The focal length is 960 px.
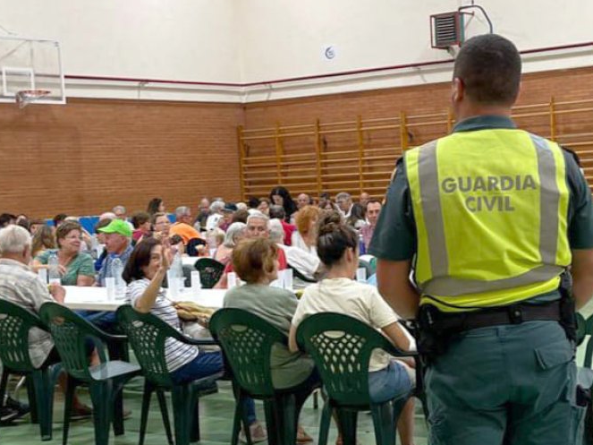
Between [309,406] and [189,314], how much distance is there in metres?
1.26

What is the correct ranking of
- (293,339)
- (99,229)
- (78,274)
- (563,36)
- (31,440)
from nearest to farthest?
(293,339) < (31,440) < (78,274) < (99,229) < (563,36)

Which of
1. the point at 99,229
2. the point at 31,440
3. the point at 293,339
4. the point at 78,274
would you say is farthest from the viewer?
the point at 99,229

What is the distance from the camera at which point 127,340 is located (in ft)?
18.4

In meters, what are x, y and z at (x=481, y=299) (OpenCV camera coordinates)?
(0.47, 0.20, 2.48)

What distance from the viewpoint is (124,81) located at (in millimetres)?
18214

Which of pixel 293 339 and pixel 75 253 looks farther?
pixel 75 253

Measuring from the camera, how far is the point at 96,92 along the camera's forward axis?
58.3 ft

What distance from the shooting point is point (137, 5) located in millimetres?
18378

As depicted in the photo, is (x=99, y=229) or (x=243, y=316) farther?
(x=99, y=229)

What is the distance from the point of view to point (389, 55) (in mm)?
18638

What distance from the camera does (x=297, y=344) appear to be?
4.68 metres

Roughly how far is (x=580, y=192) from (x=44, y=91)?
1483cm

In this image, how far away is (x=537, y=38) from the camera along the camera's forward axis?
17.0 metres

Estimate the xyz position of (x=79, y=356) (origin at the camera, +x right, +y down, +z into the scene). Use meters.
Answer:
(-1.26, 0.78, 5.50)

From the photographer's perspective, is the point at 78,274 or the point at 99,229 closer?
the point at 78,274

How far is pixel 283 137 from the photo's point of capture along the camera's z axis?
20315mm

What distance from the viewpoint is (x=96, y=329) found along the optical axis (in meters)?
5.39

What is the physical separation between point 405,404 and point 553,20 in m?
13.2

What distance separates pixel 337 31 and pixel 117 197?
17.8ft

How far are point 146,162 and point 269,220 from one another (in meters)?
10.1

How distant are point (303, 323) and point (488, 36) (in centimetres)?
230

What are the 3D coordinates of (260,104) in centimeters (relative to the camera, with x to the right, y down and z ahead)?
(-77, -253, 2062)
